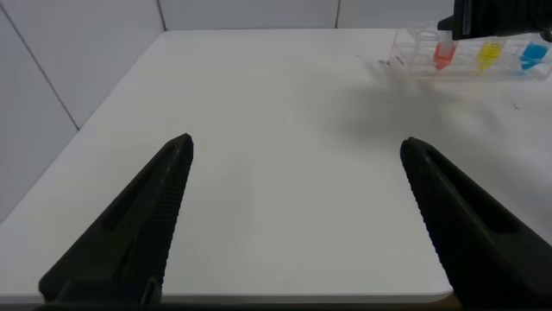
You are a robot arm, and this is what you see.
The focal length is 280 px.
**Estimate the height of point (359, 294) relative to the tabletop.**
It's 0.0 centimeters up.

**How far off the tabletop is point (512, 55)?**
Its height is 2.6 centimeters.

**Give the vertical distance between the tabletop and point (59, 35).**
It's 10.4 centimeters up.

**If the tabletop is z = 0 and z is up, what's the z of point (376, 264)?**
Its height is 0.0 centimeters.

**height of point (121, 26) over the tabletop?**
It's 6.5 centimeters up.

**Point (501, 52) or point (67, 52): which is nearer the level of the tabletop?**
Point (501, 52) is lower.

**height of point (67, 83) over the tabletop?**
It's 5.5 centimeters up.

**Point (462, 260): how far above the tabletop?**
Its height is 14.8 centimeters.

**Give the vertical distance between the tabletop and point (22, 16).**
It's 13.6 centimeters up.

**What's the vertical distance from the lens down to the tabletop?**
The camera is at 22.5 centimeters.

